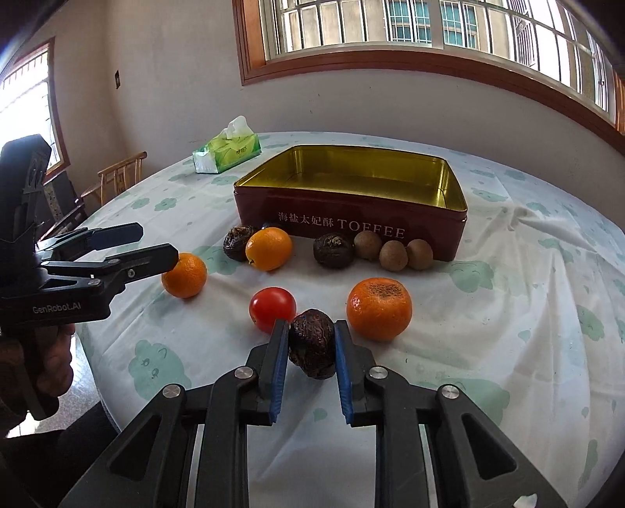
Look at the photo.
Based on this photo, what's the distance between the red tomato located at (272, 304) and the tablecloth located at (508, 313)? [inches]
About 7.3 inches.

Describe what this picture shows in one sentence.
A black gripper holds a dark wrinkled item over a cloth-covered table with small round fruits, an open box and a tissue pack, while another handheld gripper is visible at the left.

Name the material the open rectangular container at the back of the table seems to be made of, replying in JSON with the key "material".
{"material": "metal"}

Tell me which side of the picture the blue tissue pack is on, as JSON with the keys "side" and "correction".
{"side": "left", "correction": "The tissue pack is green, not blue."}

